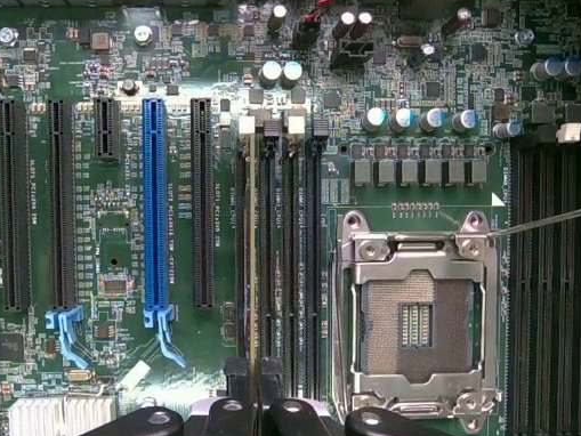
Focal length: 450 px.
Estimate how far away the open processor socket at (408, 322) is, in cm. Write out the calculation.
Real size ≈ 7.6 cm
Endpoints: (332, 322), (495, 322)
Size in pixels = 495 - 332 = 163 px
Distance = focal length * real size / size in pixels = 450 * 7.6 / 163 = 21.0 cm
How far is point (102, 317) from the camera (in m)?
0.20
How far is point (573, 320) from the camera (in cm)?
20.6
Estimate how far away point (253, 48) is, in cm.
19.9
